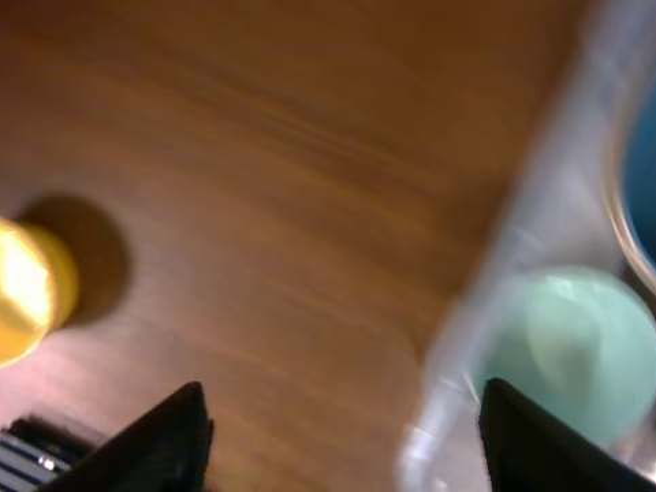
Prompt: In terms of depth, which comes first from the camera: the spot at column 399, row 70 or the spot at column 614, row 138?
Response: spot at column 614, row 138

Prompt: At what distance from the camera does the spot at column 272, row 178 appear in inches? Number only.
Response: 13.4

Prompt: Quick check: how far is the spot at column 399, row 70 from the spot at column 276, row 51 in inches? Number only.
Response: 3.6

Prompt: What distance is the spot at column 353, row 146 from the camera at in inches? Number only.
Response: 12.8

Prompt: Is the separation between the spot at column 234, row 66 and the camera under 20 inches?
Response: yep

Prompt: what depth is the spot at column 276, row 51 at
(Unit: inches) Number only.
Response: 12.7

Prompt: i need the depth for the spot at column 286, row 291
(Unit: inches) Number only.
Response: 13.9

